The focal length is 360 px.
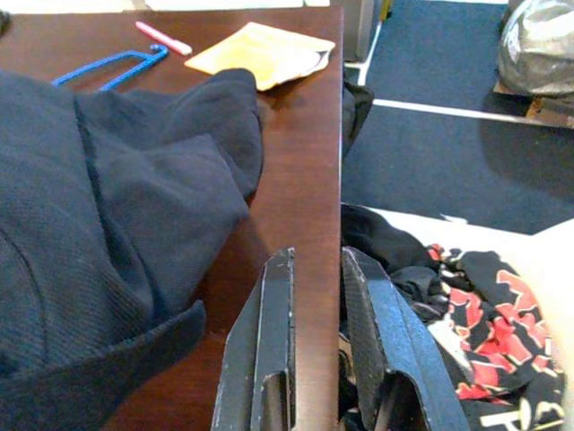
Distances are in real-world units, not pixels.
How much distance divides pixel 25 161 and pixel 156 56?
1.088 ft

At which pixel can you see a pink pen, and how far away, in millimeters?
(162, 39), 465 millimeters

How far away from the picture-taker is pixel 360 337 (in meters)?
0.084

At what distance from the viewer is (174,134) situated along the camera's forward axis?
271mm

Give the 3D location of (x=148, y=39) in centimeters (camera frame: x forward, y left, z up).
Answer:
(47.9, 18.0, 22.6)

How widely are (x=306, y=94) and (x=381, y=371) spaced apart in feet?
1.078

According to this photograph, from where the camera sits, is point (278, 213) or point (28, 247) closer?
point (28, 247)

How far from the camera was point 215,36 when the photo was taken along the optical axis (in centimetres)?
47.3

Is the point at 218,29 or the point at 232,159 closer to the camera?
the point at 232,159

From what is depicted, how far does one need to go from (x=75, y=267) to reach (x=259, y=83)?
0.303m

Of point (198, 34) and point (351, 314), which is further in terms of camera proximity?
point (198, 34)

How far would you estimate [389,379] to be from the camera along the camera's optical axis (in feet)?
0.215

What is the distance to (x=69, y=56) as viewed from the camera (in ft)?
1.519

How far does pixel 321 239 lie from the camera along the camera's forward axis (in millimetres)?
246

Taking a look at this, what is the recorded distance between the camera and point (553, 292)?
15.15 inches

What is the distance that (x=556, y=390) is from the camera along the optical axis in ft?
1.080

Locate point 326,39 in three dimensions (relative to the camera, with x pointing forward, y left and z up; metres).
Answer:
(0.442, -0.049, 0.209)

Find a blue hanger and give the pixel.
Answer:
(112, 67)

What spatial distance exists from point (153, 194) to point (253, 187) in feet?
0.364

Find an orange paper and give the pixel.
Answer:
[259, 55]
